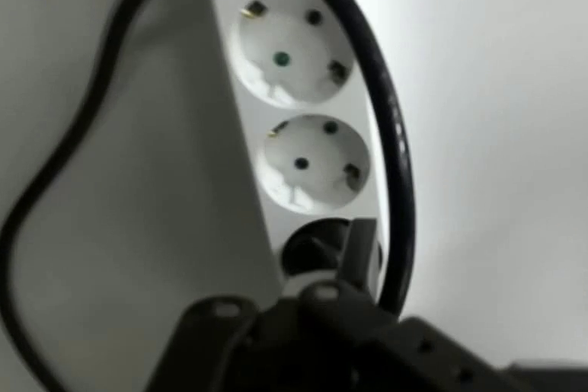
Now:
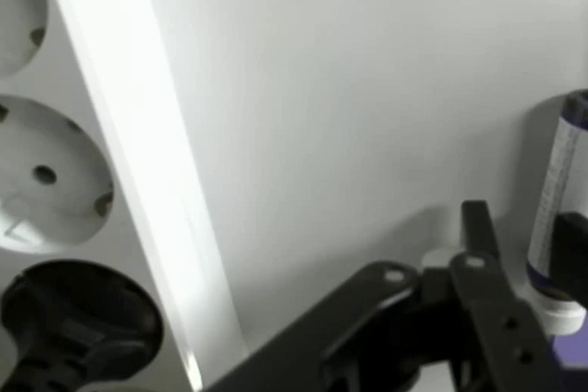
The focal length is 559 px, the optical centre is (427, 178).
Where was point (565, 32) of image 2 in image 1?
out of view
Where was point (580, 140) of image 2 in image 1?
moved
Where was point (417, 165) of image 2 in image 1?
out of view
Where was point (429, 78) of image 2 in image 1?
out of view
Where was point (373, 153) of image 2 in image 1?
[570, 147]
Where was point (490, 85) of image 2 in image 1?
out of view
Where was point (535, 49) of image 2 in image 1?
out of view
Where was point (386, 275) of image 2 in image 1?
on the gripper
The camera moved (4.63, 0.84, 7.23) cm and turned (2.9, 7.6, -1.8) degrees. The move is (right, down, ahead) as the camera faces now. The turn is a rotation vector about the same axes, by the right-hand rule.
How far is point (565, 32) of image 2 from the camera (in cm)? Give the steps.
In image 1: out of view, so can't triangulate
Depth ~ 16.4 cm
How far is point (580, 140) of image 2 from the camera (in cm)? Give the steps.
In image 1: it moved, so can't triangulate
Depth ~ 15.8 cm
